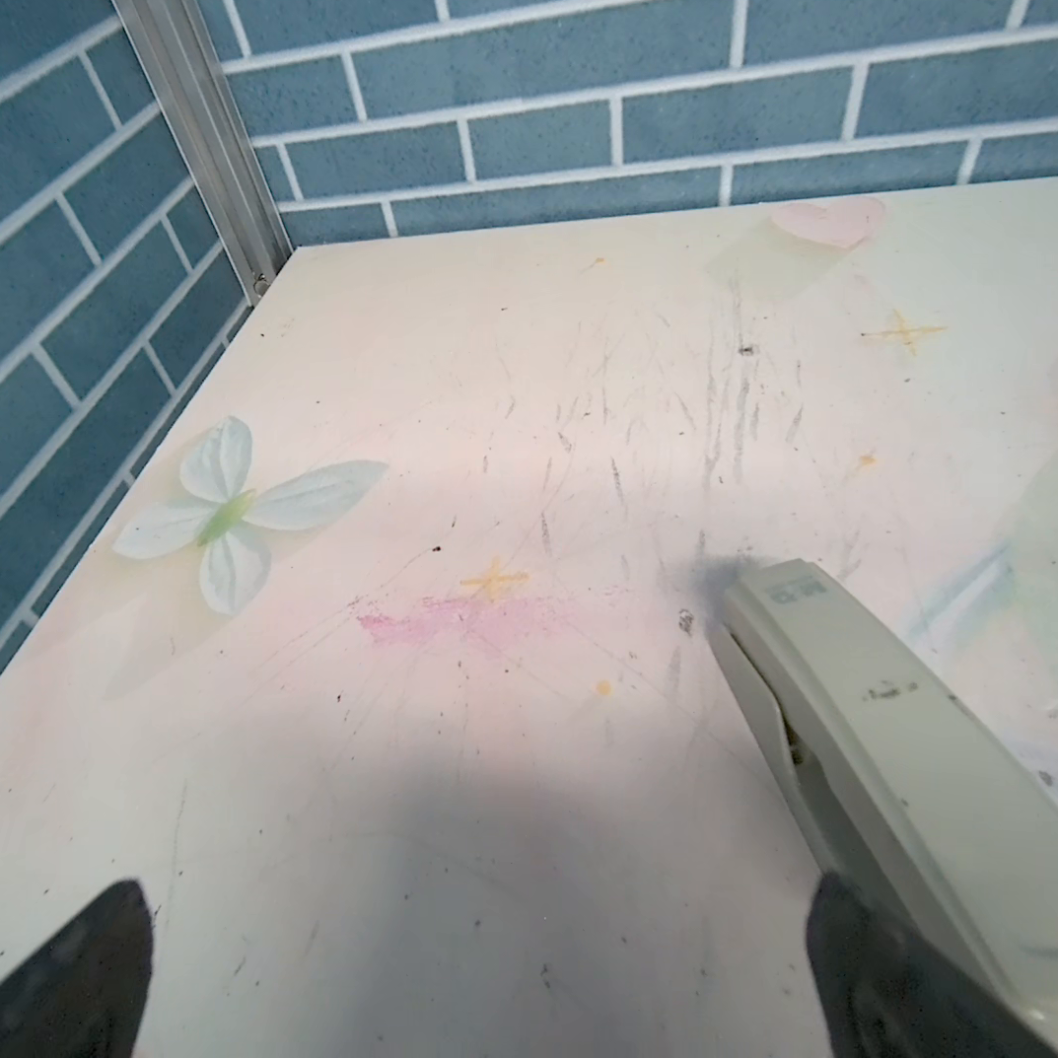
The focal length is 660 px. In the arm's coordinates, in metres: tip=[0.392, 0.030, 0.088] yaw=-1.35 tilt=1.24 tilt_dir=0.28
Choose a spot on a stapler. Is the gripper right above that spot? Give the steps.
Stapler: pixel (914, 775)
Where the gripper would land: (524, 1022)
Offset right in the picture ≈ 0.083 m
Offset up in the picture ≈ 0.027 m
Picture right, in the arm's axes = (cos(yaw), sin(yaw)) = (cos(-1.35), sin(-1.35)) = (0.219, -0.976)
Picture up, in the arm's axes = (-sin(yaw), cos(yaw)) = (0.976, 0.219)
Move = offset right × picture right + offset up × picture up = 0.083 × (0.219, -0.976) + 0.027 × (0.976, 0.219) = (0.045, -0.075) m
Goal = tip + move = (0.392, 0.030) + (0.045, -0.075) = (0.437, -0.045) m
Distance to move = √(0.045² + (-0.075)²) = 0.087 m
Lined up (within 0.02 m)? 0.087 ≥ 0.02, so no
